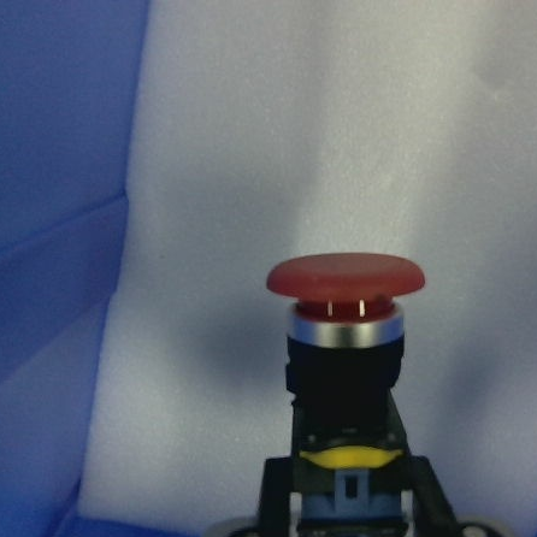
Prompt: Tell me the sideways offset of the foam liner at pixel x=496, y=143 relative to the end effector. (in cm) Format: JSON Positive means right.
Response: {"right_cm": 4.8}

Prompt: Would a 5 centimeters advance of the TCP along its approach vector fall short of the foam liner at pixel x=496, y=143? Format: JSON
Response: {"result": false}

